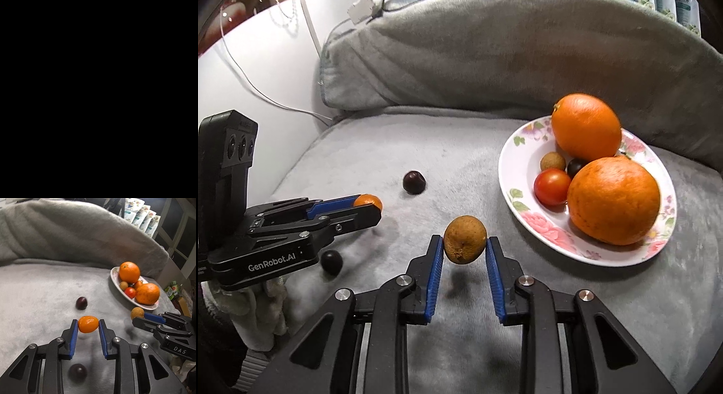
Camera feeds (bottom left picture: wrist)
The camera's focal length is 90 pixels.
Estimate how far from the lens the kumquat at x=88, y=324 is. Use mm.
Seen from the camera, the kumquat at x=88, y=324 lies at a depth of 110 mm.

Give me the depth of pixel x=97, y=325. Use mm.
Seen from the camera, pixel x=97, y=325 lies at a depth of 117 mm.

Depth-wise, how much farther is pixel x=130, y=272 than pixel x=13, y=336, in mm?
Along the optical axis, pixel x=130, y=272 lies beyond pixel x=13, y=336 by 158 mm.

